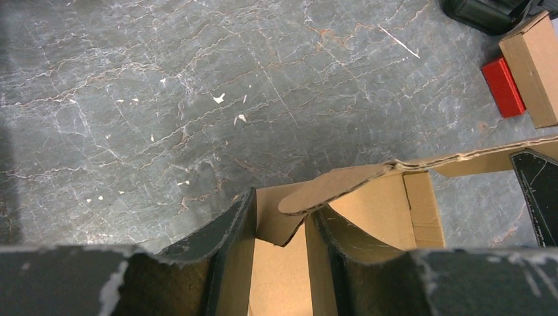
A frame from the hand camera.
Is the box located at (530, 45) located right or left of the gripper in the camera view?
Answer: right
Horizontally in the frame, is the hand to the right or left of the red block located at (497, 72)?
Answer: left
